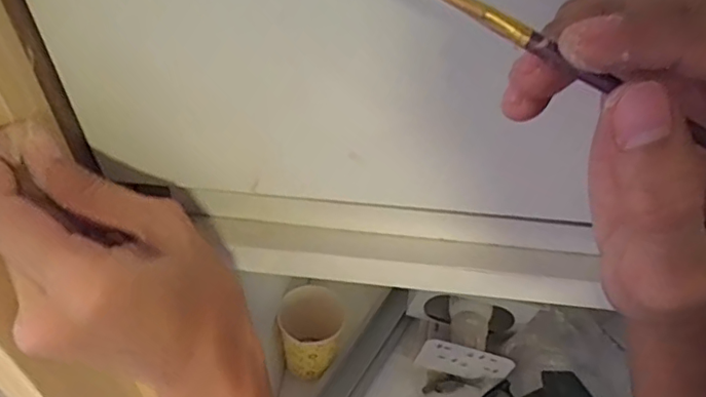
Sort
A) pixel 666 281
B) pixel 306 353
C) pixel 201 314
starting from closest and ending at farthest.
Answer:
pixel 666 281 → pixel 201 314 → pixel 306 353

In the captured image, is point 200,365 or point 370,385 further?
point 370,385

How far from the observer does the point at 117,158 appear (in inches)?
10.45

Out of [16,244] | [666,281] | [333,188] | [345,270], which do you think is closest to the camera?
[666,281]

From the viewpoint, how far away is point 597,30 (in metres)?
0.131

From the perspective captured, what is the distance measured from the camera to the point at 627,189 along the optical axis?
0.456 feet

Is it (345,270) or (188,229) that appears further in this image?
(345,270)

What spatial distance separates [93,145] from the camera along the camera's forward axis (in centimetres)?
26.2

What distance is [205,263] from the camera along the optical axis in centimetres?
23.6

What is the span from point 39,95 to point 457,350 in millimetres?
453

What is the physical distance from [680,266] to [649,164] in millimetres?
29

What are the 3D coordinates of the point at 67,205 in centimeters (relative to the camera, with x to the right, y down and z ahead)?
(-10.7, 0.4, 21.9)

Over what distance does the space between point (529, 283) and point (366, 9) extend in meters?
0.159

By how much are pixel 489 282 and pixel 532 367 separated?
14.72 inches

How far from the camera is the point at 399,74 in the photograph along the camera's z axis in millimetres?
211

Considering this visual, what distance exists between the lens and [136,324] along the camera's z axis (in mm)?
212

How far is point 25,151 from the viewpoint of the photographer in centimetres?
21.1

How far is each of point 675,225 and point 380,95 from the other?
118 millimetres

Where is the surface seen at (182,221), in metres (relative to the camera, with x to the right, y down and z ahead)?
(-0.071, 0.011, 0.240)

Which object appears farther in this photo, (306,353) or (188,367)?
(306,353)

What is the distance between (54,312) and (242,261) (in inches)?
4.57

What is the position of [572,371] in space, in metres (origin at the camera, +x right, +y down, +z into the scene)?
(0.238, 0.190, 0.601)

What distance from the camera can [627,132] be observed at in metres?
0.137
